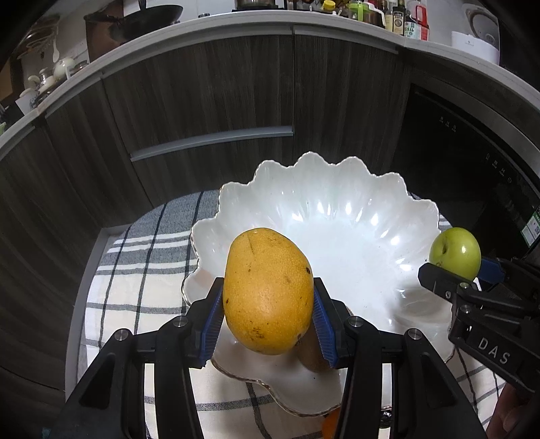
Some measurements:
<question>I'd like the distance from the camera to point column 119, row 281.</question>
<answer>Close to 8.9 in.</answer>
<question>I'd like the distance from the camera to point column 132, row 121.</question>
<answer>Close to 20.0 in.</answer>
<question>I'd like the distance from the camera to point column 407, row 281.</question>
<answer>Close to 7.9 in.</answer>
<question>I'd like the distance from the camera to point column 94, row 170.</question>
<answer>Close to 23.5 in.</answer>
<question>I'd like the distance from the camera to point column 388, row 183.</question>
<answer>Close to 9.3 in.</answer>
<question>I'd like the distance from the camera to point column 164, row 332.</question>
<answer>Close to 2.5 in.</answer>
